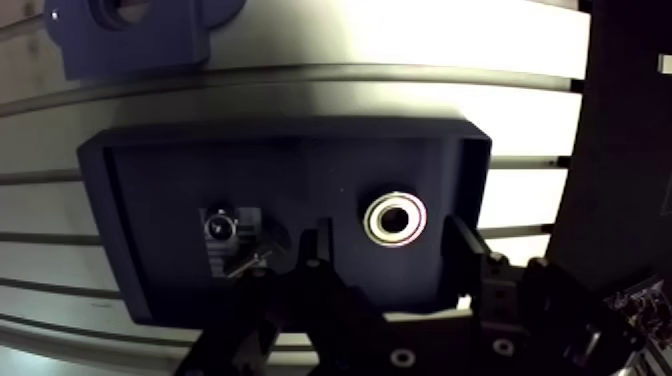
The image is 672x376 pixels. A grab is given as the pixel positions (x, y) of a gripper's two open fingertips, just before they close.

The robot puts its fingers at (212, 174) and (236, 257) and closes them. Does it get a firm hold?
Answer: Yes

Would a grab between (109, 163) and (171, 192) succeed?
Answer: No

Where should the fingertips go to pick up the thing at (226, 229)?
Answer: [[189, 203], [255, 231]]

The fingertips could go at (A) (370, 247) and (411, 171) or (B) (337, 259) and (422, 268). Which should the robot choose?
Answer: A

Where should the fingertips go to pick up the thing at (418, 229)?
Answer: [[346, 229], [439, 194]]

